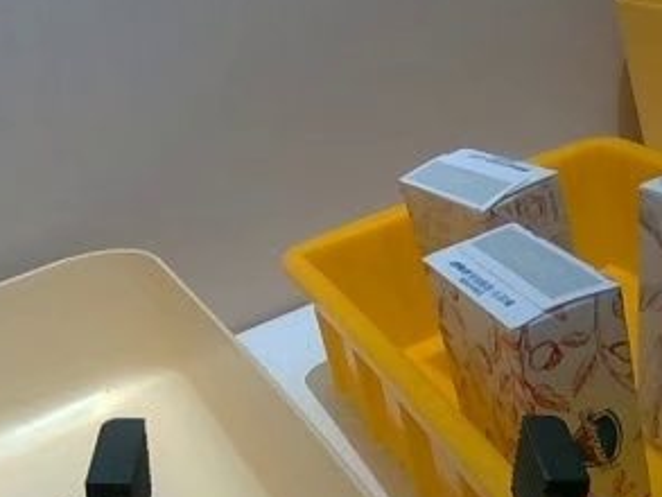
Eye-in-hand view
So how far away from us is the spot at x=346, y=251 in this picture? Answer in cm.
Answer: Its depth is about 41.8 cm.
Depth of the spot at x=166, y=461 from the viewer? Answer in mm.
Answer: I'd say 402 mm.
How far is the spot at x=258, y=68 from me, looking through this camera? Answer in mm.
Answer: The camera is 478 mm from the spot at x=258, y=68.
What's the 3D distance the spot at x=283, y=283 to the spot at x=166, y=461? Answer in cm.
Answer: approx 15.1 cm
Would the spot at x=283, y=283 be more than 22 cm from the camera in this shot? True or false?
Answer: true
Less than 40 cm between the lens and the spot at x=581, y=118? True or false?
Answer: false
